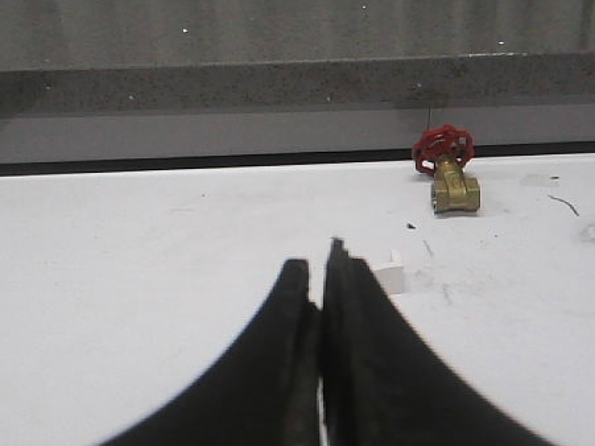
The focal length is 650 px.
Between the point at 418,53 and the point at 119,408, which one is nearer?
the point at 119,408

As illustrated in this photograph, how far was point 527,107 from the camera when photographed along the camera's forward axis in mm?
557

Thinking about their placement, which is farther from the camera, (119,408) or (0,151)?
(0,151)

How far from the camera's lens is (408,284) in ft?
1.385

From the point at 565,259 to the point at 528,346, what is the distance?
95 millimetres

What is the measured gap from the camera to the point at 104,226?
19.75 inches

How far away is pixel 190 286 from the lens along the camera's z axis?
43.3 cm

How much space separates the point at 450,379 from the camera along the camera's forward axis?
0.269ft

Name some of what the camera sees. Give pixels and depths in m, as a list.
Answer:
- brass valve [453,190]: 0.483 m
- white tabletop [104,292]: 0.431 m

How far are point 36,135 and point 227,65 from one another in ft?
0.597

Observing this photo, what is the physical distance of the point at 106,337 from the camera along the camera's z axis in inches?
15.56

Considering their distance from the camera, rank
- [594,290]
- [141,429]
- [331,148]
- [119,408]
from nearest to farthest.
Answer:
[141,429] < [119,408] < [594,290] < [331,148]

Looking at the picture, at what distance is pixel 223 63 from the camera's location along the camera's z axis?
0.536 meters

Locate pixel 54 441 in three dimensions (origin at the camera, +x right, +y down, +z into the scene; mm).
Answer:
(-116, 104, 332)

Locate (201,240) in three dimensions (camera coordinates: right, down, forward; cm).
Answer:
(-7.0, 1.2, 47.8)

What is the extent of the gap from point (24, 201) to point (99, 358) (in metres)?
0.217

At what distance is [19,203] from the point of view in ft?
1.763

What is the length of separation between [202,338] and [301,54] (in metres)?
0.273
